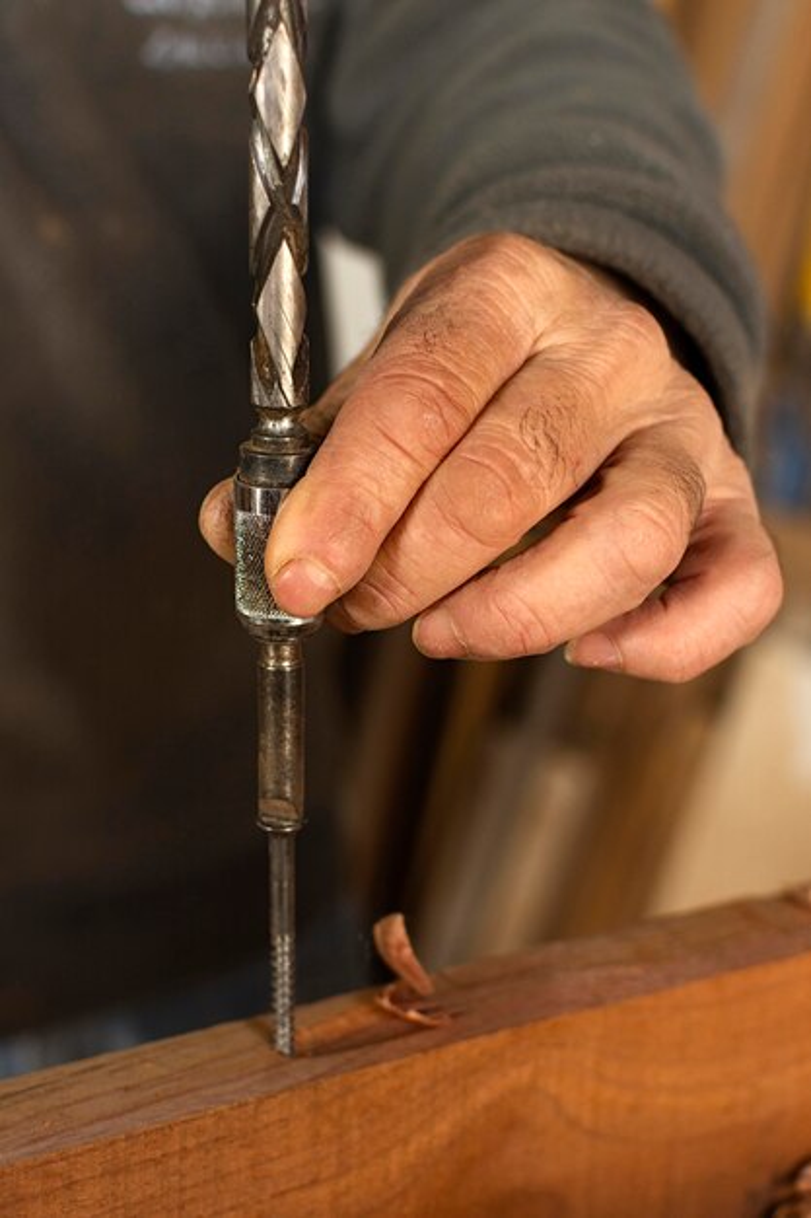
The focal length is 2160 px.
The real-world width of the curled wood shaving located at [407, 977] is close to 1 centimetre.
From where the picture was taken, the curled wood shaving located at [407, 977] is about 42 centimetres away.
